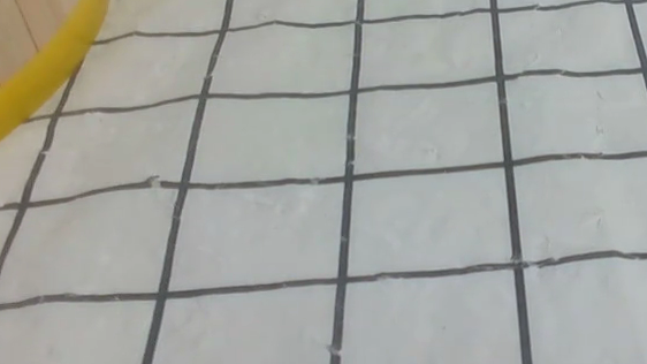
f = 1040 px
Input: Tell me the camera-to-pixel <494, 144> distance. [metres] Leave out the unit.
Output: 0.315
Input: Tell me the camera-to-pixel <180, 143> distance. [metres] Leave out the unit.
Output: 0.340
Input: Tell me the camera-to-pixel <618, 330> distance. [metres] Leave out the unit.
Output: 0.258
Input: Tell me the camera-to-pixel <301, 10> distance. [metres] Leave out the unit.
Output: 0.382
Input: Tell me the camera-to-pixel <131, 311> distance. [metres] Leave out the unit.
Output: 0.294
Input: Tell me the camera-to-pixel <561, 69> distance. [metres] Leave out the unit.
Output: 0.334
